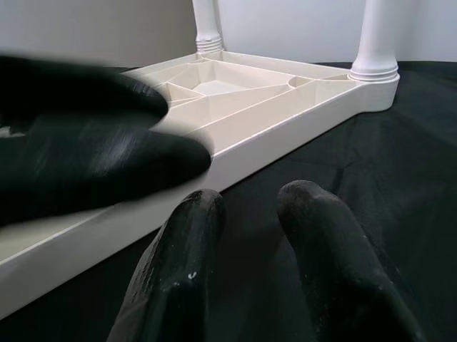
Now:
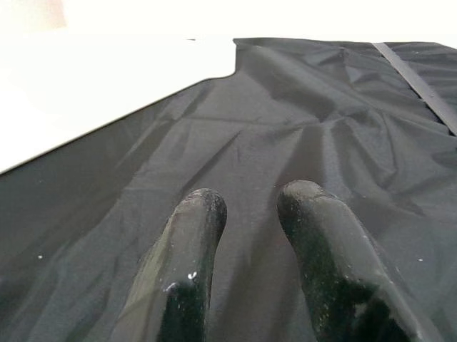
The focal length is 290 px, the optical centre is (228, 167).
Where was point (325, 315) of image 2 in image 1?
on the gripper
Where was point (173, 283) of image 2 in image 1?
on the gripper
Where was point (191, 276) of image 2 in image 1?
on the gripper
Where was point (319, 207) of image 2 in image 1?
on the gripper
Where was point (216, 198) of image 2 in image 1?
on the gripper
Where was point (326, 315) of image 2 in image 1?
on the gripper
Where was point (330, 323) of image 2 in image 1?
on the gripper
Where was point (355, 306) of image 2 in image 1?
on the gripper
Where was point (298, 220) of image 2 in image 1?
on the gripper
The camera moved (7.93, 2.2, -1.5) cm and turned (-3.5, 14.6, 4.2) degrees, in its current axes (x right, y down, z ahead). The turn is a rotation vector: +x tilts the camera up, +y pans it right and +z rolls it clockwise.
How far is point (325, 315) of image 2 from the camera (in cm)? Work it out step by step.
Match in image 1: it moves with the camera, so can't triangulate
Depth by eye: about 6.6 cm
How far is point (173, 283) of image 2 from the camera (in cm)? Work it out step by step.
Match in image 1: it moves with the camera, so can't triangulate
Depth by eye: about 5.7 cm
